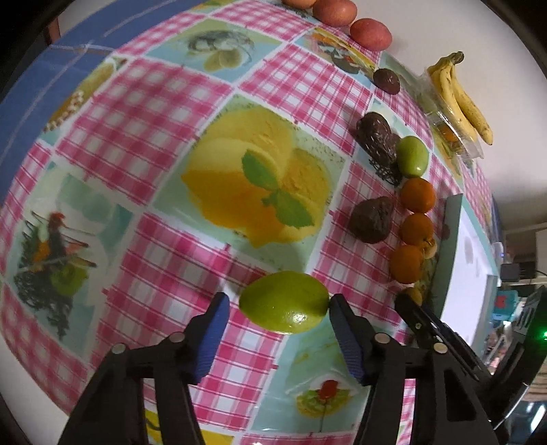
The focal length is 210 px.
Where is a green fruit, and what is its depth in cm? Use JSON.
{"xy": [284, 301], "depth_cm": 10.4}
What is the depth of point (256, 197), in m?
0.14
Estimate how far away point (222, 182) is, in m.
0.13
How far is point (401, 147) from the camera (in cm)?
17.6
